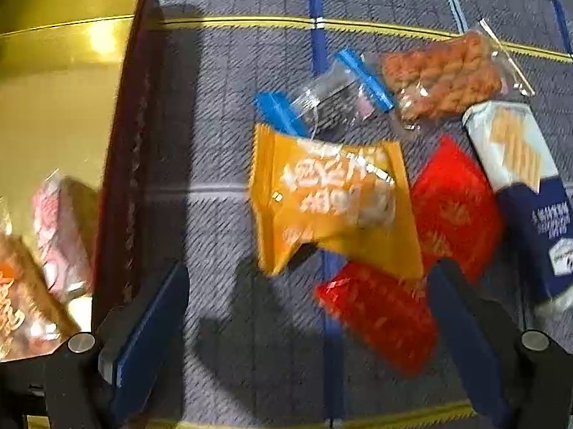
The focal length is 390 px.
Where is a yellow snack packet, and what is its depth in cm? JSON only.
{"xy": [336, 197], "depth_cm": 15.7}
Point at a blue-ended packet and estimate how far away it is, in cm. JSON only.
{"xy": [505, 134], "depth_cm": 18.1}
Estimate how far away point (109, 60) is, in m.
0.202
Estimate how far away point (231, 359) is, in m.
0.147
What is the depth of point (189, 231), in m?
0.168
